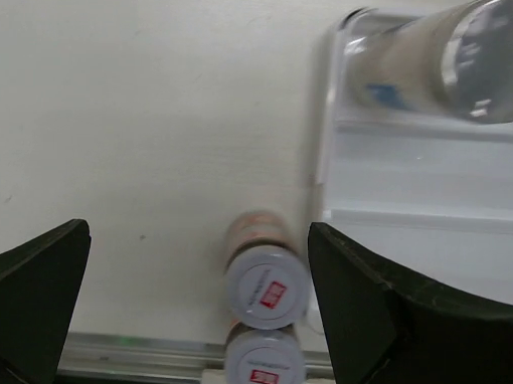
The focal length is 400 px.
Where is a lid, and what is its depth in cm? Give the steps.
Position in the image: (269, 282)
Edge pixels: (267, 245), (267, 328)
Apparent size = 328 - 245 = 83 px
True size ~ 6.1 cm
Distance from the camera = focal length * true size / apparent size = 400 * 6.1 / 83 = 29.4 cm
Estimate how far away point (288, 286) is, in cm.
27.8
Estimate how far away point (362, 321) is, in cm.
9.5
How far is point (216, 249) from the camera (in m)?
0.38
